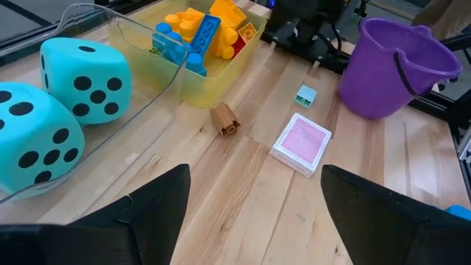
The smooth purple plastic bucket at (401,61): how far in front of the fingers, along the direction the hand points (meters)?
0.253 m
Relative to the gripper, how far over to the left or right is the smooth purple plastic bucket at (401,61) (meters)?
0.221 m to the right
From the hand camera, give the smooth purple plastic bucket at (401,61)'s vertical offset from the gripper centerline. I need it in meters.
0.039 m up
